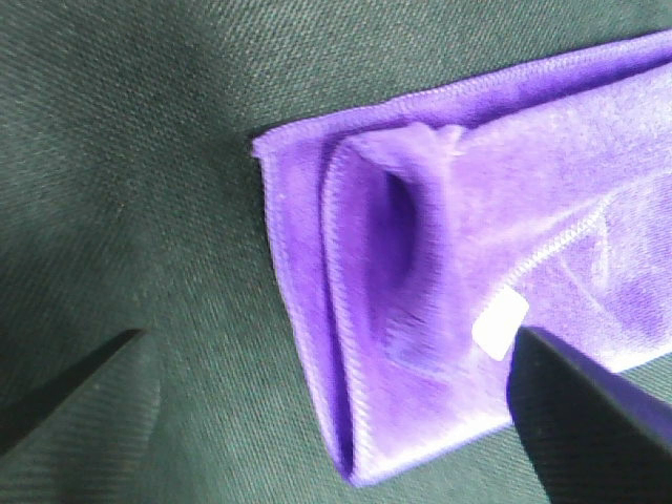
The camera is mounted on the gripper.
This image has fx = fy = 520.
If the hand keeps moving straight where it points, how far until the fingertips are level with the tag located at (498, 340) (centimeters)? 6.0 cm.
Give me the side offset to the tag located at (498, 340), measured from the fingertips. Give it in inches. Right 2.4 in.
